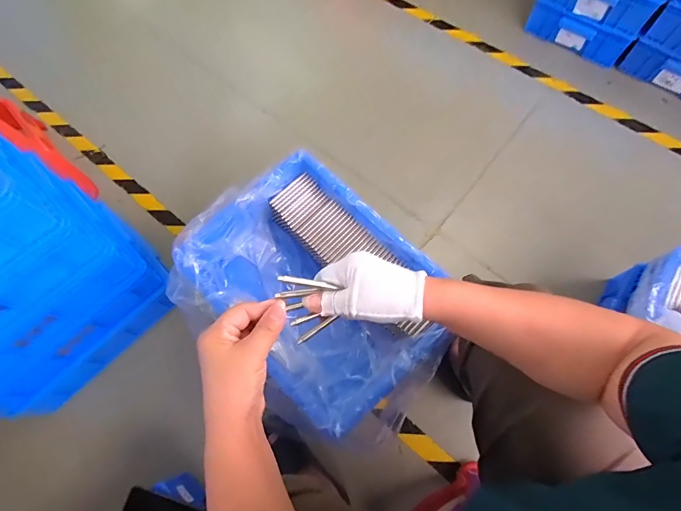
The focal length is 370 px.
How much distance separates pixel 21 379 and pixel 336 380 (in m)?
0.582

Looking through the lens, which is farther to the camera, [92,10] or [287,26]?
[287,26]

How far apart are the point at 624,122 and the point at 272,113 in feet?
3.292

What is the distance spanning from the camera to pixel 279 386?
55.2cm

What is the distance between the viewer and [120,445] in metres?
0.790

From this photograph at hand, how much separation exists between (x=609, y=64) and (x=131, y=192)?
1403 mm

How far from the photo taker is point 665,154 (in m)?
1.012

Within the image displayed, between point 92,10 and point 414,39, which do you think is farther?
point 414,39

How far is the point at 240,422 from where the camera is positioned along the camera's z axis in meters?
0.316

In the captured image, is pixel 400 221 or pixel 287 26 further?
pixel 287 26

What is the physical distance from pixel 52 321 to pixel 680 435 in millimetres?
843

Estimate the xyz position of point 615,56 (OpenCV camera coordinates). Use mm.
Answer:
(784, -569, 1058)

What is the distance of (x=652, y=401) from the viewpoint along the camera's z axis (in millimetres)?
266

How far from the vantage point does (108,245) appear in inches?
25.50

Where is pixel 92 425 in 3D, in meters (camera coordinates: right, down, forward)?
(-0.519, 0.355, 0.775)

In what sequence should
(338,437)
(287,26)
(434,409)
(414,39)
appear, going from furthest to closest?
1. (287,26)
2. (414,39)
3. (434,409)
4. (338,437)

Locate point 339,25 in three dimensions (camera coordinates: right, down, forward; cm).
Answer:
(-0.4, -88.8, 143.0)

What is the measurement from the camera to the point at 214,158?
41.91 inches

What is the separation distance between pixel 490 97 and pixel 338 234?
849 mm

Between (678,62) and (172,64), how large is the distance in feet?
4.413

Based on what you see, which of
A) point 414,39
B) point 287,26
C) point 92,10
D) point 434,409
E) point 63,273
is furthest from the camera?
point 287,26

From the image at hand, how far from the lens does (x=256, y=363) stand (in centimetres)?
33.5

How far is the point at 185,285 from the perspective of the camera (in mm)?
616
